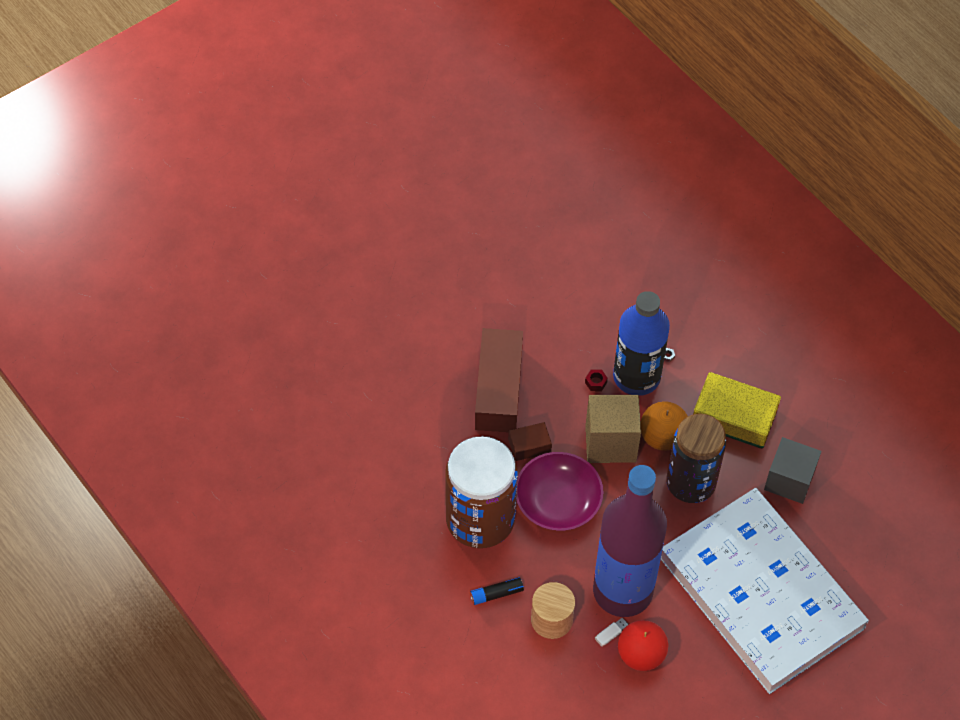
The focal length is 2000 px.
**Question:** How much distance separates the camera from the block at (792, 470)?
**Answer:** 2.53 m

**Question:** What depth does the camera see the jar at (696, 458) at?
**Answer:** 2.46 m

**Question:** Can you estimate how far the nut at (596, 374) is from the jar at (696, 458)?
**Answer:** 0.24 m

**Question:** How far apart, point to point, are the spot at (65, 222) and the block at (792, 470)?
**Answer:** 1.06 m

